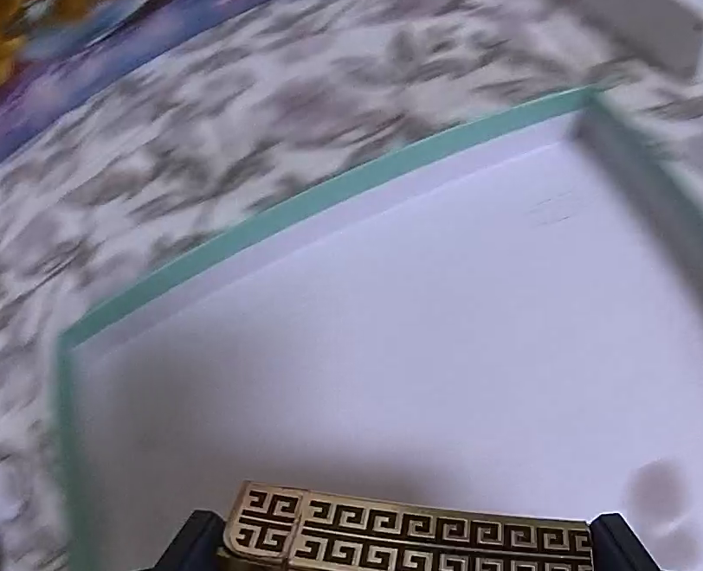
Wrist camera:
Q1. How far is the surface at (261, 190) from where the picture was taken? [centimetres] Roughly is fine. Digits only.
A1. 29

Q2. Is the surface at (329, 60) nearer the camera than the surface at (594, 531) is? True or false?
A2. false

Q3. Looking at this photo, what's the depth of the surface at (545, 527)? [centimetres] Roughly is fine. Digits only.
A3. 10

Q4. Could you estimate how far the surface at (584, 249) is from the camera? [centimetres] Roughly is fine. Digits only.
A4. 21

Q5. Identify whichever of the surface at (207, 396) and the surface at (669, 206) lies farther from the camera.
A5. surface at (207, 396)

